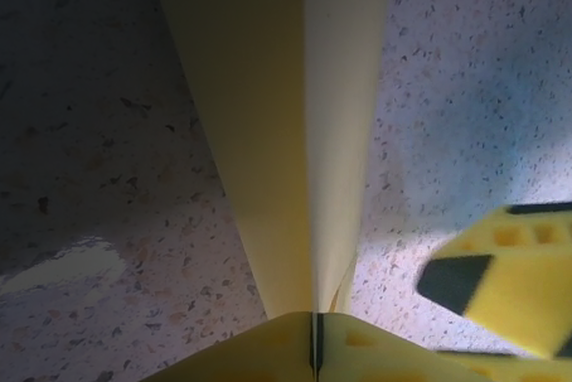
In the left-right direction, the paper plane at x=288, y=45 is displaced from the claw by 0.7 centimetres to the left.
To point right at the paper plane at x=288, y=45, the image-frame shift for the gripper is up.
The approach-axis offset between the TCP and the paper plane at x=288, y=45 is 4.3 centimetres.
